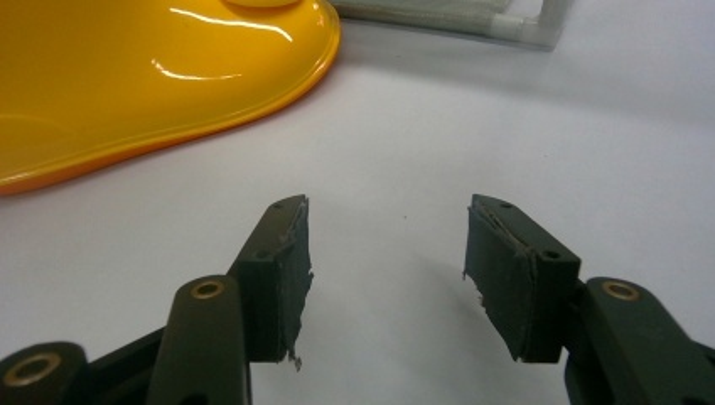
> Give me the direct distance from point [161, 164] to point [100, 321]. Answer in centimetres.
7.7 centimetres.
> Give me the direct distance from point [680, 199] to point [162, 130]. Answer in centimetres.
22.2 centimetres.
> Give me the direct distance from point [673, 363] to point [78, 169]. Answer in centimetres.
22.5 centimetres.
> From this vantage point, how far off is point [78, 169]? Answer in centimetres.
17.9 centimetres.
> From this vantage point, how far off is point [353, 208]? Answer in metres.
0.147 metres.
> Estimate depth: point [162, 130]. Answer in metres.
0.183 metres.
